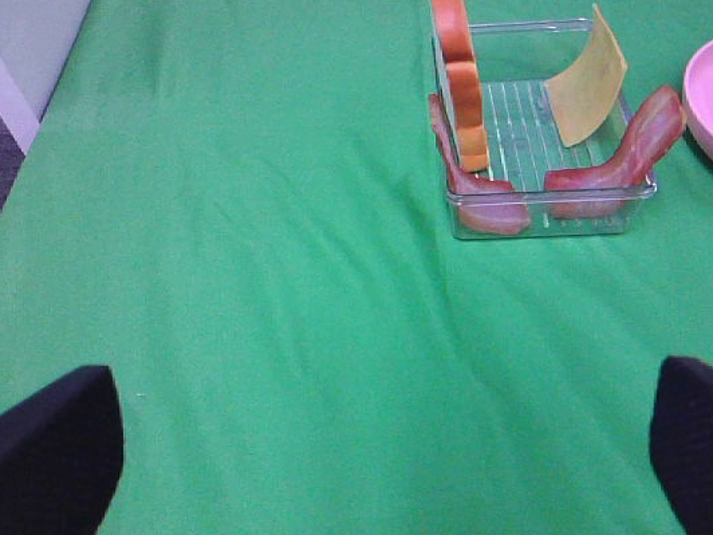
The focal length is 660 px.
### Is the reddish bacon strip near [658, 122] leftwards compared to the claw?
no

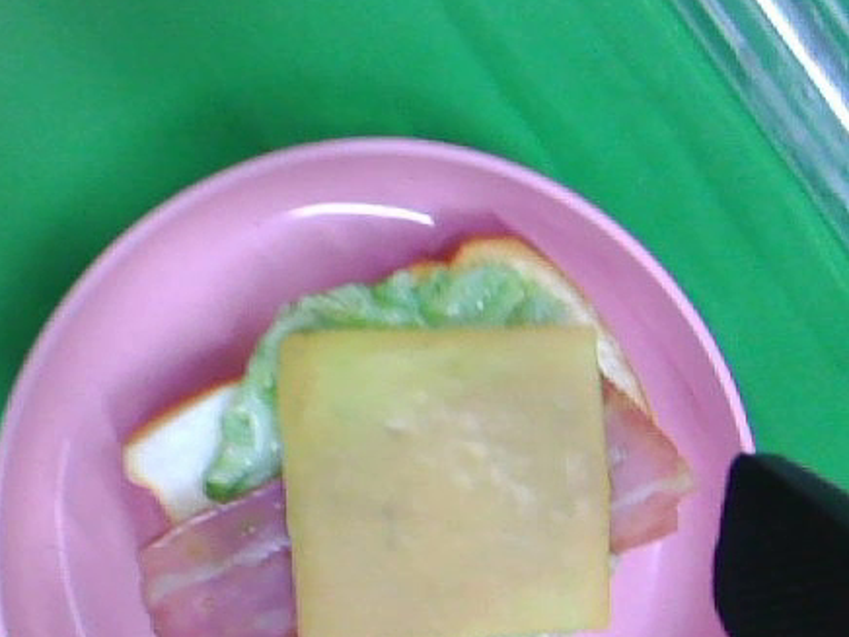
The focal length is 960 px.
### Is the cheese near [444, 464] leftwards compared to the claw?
no

